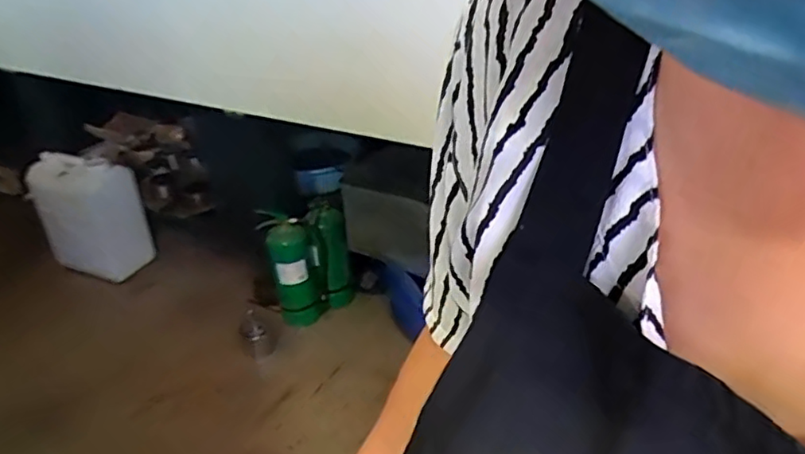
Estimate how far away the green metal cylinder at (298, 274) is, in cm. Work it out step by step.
Opposite edges: (283, 222), (308, 325)
True span ~ 31.9 cm
Span in pixels = sqrt((308 - 283)**2 + (325 - 222)**2) = 106 px
Focal length ~ 620 px
Depth = focal length * true span / span in pixels = 620 * 31.9 / 106 = 186.6 cm
